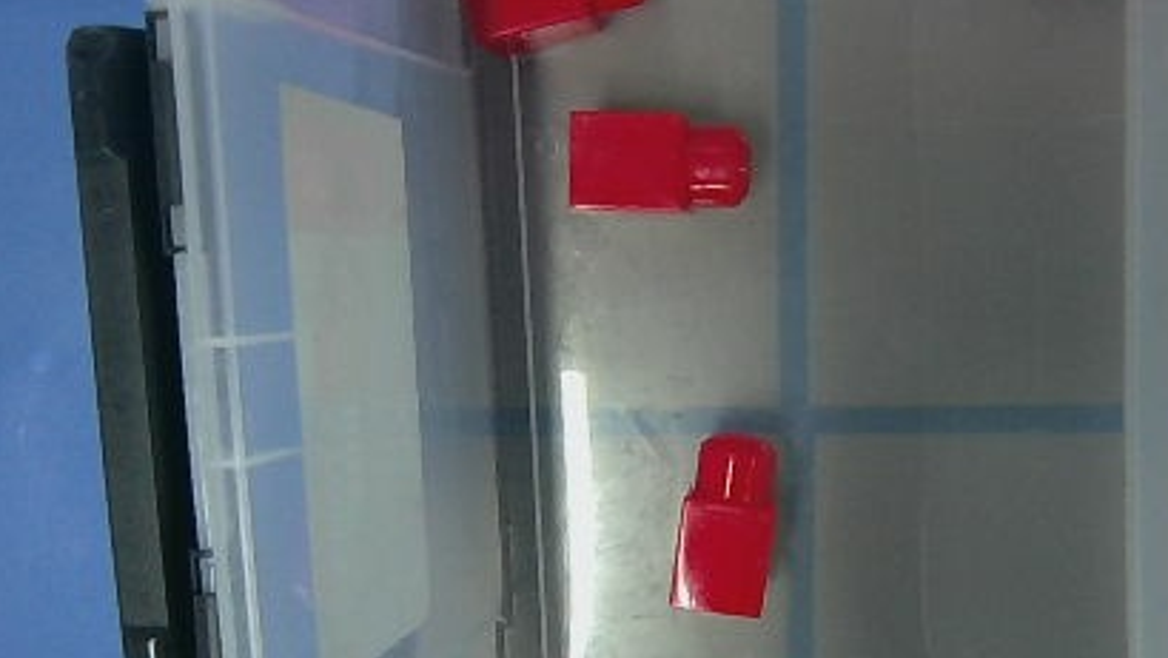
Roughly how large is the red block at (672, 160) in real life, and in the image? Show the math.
Real size ≈ 5.6 cm
Edge pixels: (571, 160), (750, 160)
Size in pixels = 750 - 571 = 179 px
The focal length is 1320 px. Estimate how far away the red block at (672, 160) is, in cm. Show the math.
Distance = focal length · real size / size in pixels = 1320 · 5.6 / 179 = 41.3 cm
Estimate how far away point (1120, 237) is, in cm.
44.5
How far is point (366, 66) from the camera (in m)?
0.362
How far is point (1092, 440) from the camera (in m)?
0.452
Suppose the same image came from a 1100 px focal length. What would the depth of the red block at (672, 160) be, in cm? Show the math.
Distance = focal length · real size / size in pixels = 1100 · 5.6 / 179 = 34.4 cm
